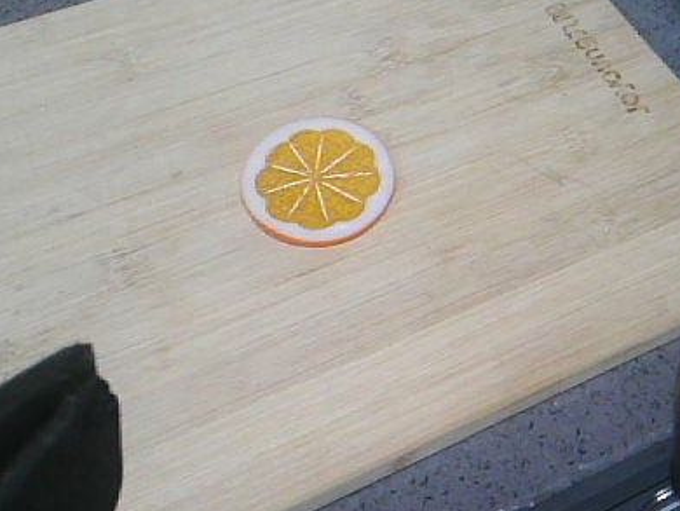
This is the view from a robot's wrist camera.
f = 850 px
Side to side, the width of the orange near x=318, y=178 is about 55 mm.
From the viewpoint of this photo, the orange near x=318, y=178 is 319 mm away.
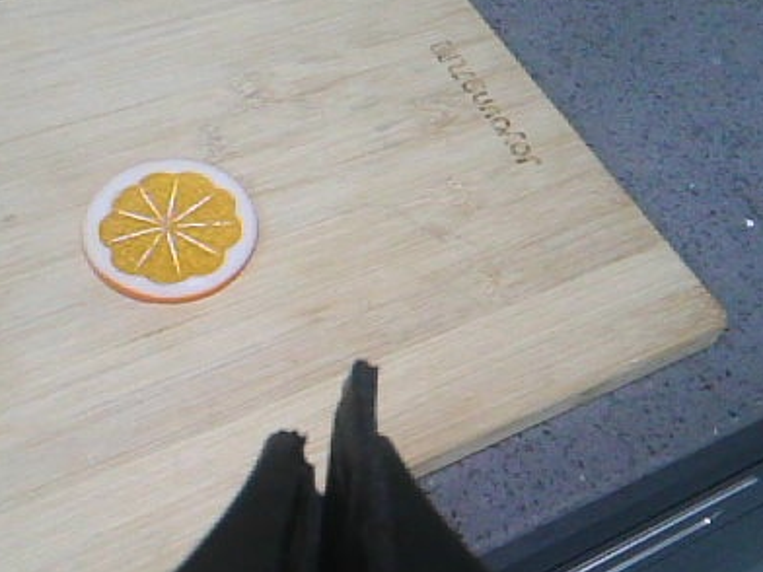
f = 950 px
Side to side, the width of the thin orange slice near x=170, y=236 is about 56 mm.
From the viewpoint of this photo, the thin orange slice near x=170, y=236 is 314 mm away.
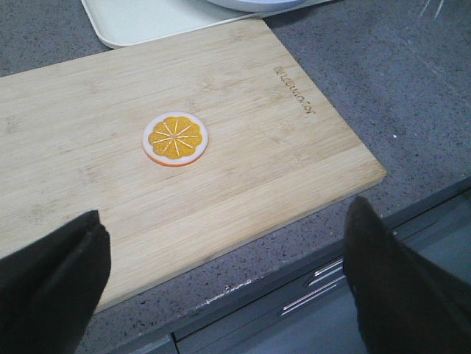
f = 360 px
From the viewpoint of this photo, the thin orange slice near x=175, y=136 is 317 mm away.
